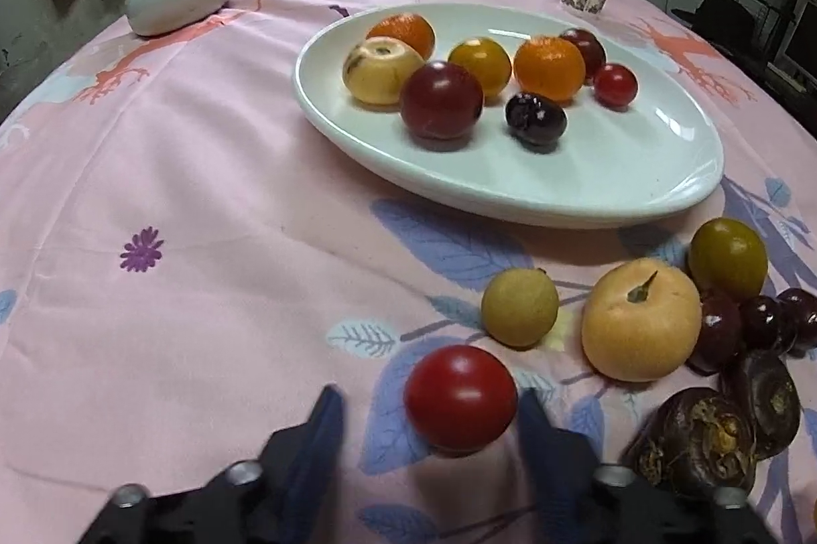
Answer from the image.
Prompt: If I exchange the positions of the green-yellow fruit seen at <520, 302> and the pale peach-coloured fruit seen at <379, 66>, which way does the green-yellow fruit seen at <520, 302> travel in this photo, right or left?
Response: left

Prompt: If y grows downward from the top of the photo, does the red tomato seen at <460, 398> have a bigger y than the green-yellow fruit seen at <520, 302>?
Response: yes

Prompt: If the camera swivels sideways, in which direction, left or right, is the white dish seen at <643, 163> lost before it is ever centred?
Response: left

Prompt: To set a block down between the green-yellow fruit seen at <520, 302> and the pale peach-coloured fruit seen at <379, 66> in the image, which side of the green-yellow fruit seen at <520, 302> should it go on, right or left?
Response: left

